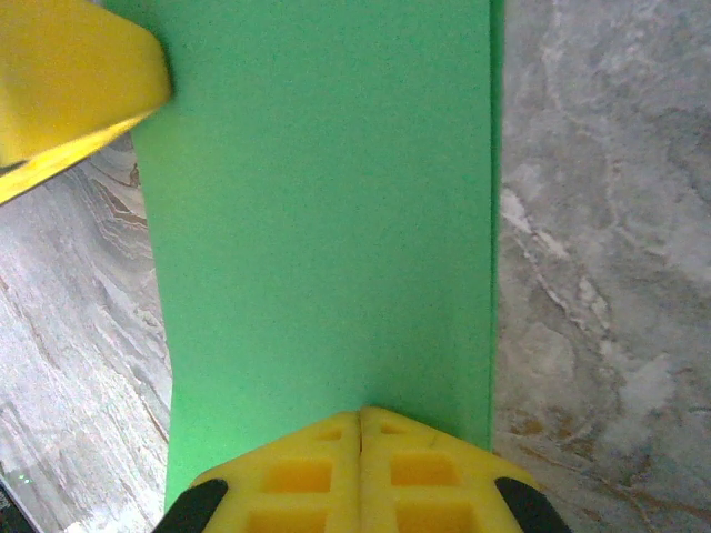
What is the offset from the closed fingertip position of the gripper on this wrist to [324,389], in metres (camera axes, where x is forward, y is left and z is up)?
(0.004, 0.008, 0.008)

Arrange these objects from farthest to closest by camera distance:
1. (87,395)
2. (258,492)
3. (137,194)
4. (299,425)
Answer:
(87,395), (137,194), (299,425), (258,492)

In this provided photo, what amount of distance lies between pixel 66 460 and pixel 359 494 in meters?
0.239

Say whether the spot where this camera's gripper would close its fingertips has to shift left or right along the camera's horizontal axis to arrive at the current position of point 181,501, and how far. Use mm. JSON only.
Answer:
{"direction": "left", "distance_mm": 25}

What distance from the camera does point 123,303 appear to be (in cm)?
14.8

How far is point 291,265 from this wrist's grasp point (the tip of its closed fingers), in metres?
0.039

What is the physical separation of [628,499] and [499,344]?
0.030m

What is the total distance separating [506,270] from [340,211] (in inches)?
1.27

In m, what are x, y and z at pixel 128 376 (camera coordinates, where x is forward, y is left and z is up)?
(0.160, 0.085, -0.041)

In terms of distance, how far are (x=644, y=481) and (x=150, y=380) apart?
0.470ft

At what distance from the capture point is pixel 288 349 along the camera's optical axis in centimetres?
10.2

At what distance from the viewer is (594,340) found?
2.52 inches

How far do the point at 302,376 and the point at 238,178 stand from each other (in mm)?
48

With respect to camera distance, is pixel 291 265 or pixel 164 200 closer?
pixel 291 265

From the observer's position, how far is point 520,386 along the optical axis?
7.2 cm

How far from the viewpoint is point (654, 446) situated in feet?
0.205

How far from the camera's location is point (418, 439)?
7.6 centimetres

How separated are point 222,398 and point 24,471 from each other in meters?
0.264

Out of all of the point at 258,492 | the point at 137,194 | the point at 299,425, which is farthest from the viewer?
the point at 137,194

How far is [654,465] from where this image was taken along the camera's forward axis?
63 mm

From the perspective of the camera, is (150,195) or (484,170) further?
(150,195)

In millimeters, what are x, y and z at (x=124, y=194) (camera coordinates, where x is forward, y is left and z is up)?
(131, 70, 22)

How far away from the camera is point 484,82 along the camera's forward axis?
0.064m

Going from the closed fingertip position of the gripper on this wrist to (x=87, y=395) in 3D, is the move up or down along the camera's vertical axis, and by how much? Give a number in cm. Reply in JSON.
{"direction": "down", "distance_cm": 2.1}

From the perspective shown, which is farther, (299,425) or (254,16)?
(299,425)

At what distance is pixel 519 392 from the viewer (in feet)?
0.239

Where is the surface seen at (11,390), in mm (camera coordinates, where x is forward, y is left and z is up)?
(258, 208, -74)
